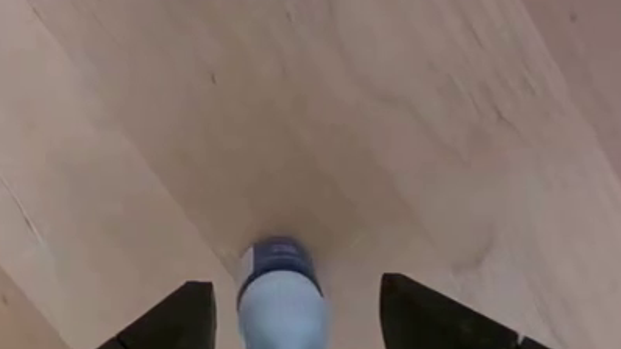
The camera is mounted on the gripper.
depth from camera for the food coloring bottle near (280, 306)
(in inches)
3.7

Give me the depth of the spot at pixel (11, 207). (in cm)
11.6

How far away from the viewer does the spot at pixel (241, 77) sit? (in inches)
4.7

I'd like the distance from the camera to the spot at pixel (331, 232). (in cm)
12.7

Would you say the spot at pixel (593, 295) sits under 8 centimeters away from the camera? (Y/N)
N

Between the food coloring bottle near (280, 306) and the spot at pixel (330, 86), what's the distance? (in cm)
5.5

